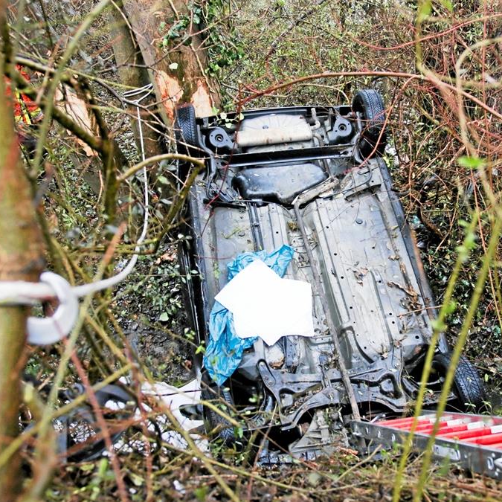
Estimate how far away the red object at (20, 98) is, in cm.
354.1
